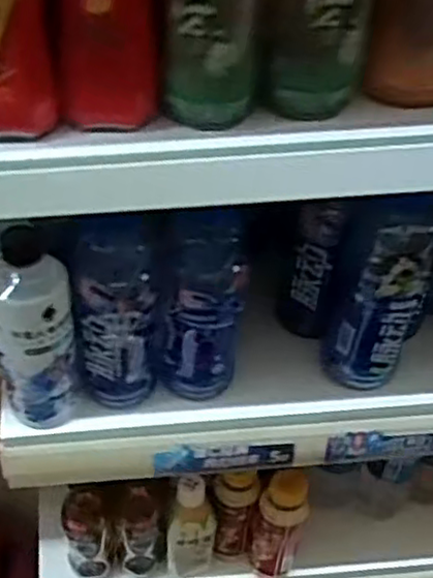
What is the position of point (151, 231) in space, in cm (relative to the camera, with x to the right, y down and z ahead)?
(-5.1, -4.2, 55.1)

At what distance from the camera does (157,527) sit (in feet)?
2.565

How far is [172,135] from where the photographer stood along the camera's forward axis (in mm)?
461

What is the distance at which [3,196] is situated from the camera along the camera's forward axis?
43.7 cm

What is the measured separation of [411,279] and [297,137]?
0.184 metres

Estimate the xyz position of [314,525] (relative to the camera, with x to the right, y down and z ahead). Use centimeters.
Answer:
(12.7, 31.0, 91.6)

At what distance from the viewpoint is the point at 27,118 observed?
44.9cm

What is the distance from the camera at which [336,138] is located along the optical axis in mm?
476

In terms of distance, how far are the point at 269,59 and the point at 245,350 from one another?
321mm

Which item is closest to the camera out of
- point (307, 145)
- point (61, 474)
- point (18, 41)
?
point (18, 41)

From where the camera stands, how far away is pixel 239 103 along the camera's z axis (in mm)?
458

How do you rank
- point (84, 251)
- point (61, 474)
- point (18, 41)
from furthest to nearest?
point (61, 474) > point (84, 251) > point (18, 41)

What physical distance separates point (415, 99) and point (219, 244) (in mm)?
166

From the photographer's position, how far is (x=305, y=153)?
47.0 centimetres

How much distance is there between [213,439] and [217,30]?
341mm

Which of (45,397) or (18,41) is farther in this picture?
(45,397)

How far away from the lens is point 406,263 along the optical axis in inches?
23.11

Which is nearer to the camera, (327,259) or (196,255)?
(196,255)

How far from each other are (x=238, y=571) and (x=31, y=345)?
1.524 ft

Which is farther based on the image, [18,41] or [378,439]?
[378,439]

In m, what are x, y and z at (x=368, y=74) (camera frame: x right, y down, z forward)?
(0.094, -0.133, 0.501)

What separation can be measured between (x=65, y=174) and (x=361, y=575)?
0.665m

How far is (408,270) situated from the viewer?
1.944ft
